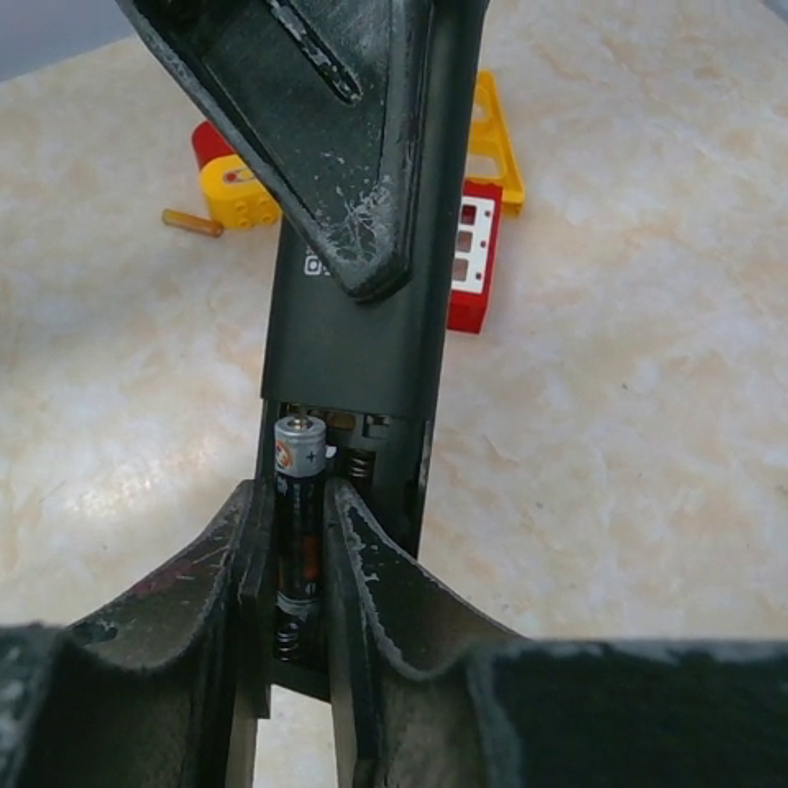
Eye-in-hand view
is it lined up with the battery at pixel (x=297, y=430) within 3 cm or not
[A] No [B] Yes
[B] Yes
